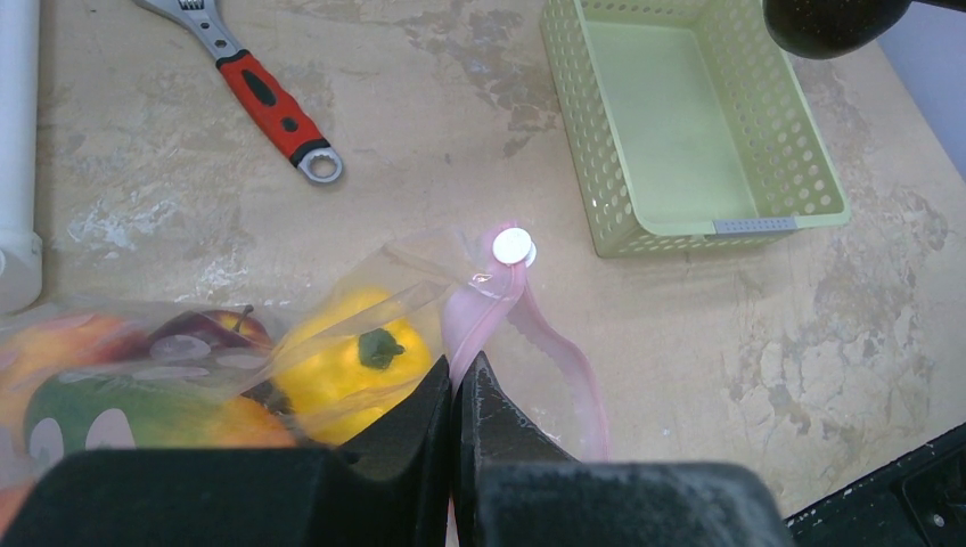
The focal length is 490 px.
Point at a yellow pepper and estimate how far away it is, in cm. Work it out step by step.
Pixel: (343, 382)
Edge pixels: (290, 406), (407, 321)
Apparent size = √((407 - 290)² + (406 - 321)²) = 145 px
Physical size ≈ 6.7 cm
Depth = focal length · physical size / apparent size = 490 · 6.7 / 145 = 22.6 cm
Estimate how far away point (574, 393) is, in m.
0.387
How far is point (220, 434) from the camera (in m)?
0.207
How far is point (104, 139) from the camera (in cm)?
35.8
